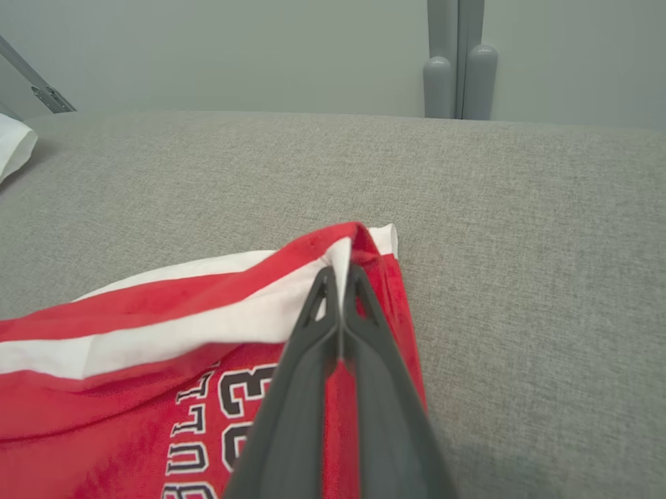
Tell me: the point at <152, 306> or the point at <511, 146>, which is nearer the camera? The point at <152, 306>.
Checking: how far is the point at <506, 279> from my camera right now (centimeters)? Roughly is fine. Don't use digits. Fifteen centimetres.
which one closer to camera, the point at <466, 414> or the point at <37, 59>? The point at <466, 414>.
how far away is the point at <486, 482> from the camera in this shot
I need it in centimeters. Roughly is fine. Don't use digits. Twelve centimetres.
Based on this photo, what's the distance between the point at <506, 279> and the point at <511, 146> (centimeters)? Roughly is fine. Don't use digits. Nine centimetres.
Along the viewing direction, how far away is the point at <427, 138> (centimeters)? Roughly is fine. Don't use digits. Twenty-two centimetres.
